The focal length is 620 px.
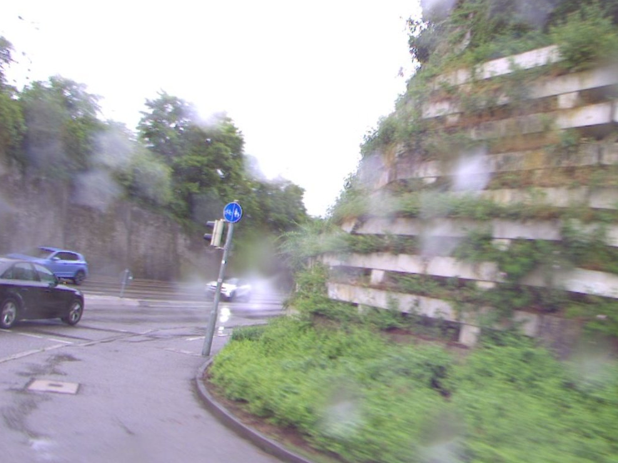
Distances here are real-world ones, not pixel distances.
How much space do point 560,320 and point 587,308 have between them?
0.39 meters

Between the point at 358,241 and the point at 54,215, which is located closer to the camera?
the point at 358,241

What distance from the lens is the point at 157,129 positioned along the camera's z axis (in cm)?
4974

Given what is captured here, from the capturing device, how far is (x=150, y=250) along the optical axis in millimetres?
45159

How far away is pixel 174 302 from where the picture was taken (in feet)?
107

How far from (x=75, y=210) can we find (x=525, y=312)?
3493 cm

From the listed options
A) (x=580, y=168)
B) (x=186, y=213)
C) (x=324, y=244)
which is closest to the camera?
(x=580, y=168)

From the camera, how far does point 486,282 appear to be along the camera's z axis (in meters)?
7.92

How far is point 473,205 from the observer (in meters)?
8.47

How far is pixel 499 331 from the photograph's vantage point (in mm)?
7311

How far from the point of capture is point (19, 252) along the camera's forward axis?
3376 centimetres

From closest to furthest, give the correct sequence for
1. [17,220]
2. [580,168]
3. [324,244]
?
[580,168]
[324,244]
[17,220]

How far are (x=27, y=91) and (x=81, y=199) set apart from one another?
608 cm

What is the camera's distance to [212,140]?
53.4 m

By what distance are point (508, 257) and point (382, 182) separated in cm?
490

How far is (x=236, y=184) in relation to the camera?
56933mm

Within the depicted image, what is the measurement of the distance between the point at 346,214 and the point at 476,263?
3628mm

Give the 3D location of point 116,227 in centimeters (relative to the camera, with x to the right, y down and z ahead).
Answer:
(-1199, -10, 4169)

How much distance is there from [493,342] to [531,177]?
8.20ft

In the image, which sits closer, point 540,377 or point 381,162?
point 540,377

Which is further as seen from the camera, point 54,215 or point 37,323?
point 54,215

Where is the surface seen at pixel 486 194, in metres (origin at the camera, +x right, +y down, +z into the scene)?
(2.64, -0.54, 8.98)

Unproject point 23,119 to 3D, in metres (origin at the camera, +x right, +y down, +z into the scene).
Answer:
(-13.91, -5.24, 33.80)
